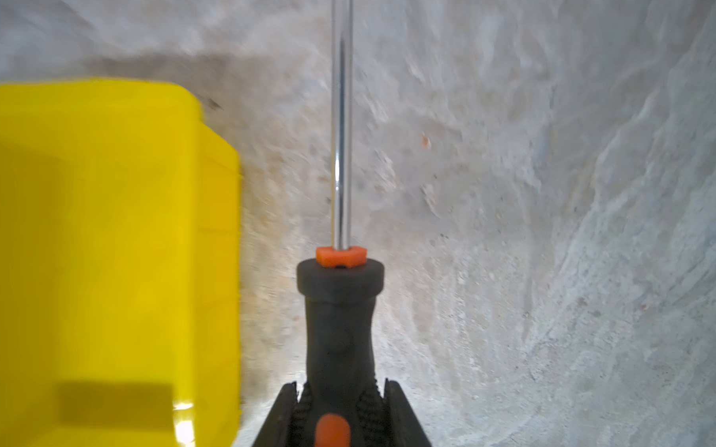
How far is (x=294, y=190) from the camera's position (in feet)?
0.740

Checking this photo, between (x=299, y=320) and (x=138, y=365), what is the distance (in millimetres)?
141

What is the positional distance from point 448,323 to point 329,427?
6.66 inches

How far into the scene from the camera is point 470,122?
223mm

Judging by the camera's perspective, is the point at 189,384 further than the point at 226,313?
No

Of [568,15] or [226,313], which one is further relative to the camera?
[568,15]

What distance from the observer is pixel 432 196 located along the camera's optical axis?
220 mm

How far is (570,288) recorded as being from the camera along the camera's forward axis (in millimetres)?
211

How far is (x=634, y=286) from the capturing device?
20.9 centimetres

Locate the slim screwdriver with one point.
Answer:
[337,319]

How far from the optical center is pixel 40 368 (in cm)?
19.9

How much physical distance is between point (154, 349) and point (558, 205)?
1.144 ft

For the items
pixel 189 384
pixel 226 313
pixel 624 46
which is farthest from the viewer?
pixel 624 46

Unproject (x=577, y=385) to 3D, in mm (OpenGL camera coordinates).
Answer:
(168, -116, -206)

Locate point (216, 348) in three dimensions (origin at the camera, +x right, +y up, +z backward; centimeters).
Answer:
(-10.2, -8.4, -18.4)

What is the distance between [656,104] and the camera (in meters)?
0.218

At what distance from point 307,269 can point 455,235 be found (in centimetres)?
16.5

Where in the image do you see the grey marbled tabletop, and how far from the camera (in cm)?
(550, 237), 21.4 cm

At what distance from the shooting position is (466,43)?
8.98 inches
